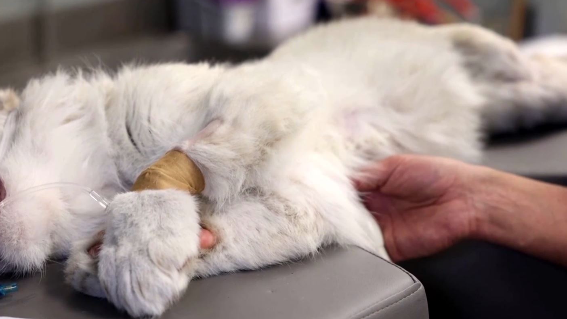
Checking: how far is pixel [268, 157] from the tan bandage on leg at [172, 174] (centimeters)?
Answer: About 9.4 centimeters.
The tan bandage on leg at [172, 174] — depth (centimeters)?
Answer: About 80.7 centimeters.
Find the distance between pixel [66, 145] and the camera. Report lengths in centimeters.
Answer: About 88.6 centimeters.
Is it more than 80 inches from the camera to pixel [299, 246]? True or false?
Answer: False.
